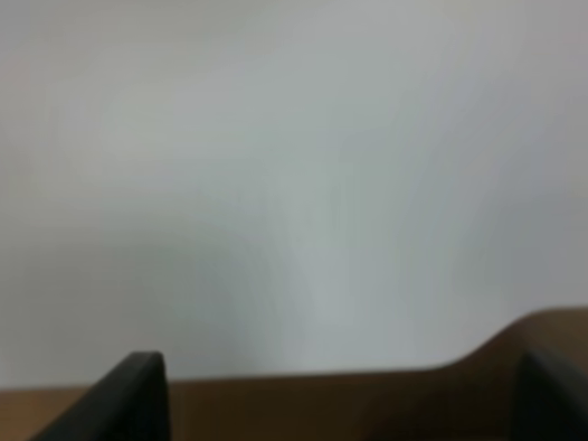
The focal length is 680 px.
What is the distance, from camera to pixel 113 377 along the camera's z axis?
0.108m

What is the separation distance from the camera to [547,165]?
31.1 cm

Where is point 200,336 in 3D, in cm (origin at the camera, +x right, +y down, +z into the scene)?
(-4.1, 5.1, 29.9)

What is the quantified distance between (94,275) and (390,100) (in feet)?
0.508

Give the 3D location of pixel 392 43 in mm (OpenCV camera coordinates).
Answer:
(46, -82, 317)

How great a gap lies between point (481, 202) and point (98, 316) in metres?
0.178

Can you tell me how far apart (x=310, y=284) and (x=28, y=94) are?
152 millimetres

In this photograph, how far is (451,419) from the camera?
11.50 inches

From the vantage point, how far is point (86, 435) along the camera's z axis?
9.2 cm

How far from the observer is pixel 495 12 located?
1.046 ft

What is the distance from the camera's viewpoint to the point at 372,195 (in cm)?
30.8

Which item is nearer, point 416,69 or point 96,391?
point 96,391

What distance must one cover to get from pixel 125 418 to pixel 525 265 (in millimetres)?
242

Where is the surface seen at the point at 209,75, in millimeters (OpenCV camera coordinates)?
(-38, -66, 314)

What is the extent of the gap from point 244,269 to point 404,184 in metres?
0.082

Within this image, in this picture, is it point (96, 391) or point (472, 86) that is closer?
point (96, 391)

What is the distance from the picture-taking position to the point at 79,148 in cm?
31.0

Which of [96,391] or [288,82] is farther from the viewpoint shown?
[288,82]

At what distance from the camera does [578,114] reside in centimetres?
31.3

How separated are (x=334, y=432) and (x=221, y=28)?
18.8 cm

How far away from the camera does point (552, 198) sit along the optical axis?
0.309 m
